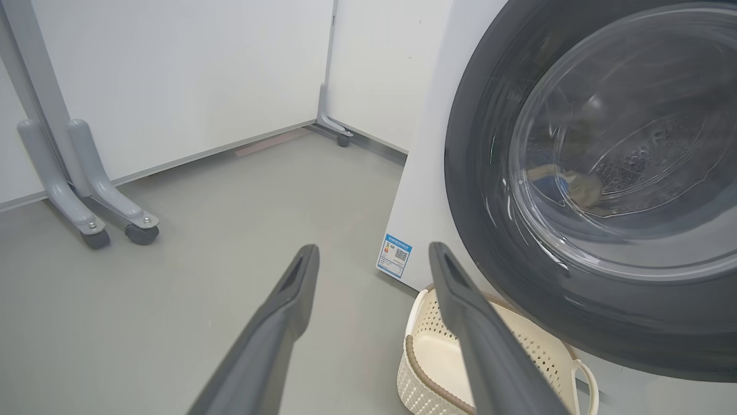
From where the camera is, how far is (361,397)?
436mm

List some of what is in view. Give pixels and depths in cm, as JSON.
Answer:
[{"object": "clothes", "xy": [568, 188], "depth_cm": 38.3}]

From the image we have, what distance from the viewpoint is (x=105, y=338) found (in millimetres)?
404

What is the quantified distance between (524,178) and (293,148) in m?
0.816

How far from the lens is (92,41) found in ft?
1.693

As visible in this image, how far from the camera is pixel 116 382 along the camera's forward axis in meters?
0.366

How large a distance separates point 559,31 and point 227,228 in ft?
2.271

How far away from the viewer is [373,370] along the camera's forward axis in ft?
1.553

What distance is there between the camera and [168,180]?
2.445ft

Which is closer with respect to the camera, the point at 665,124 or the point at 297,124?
the point at 665,124

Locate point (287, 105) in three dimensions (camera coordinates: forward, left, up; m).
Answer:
(0.998, 0.285, 0.332)

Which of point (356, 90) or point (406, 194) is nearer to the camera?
point (406, 194)

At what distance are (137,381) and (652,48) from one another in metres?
0.753

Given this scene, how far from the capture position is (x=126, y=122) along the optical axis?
621 mm

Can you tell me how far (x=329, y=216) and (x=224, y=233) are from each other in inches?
10.10

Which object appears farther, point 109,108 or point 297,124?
point 297,124

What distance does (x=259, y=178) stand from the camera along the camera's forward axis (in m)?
0.841

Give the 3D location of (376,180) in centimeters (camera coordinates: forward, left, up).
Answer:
(97.7, -3.0, 6.5)
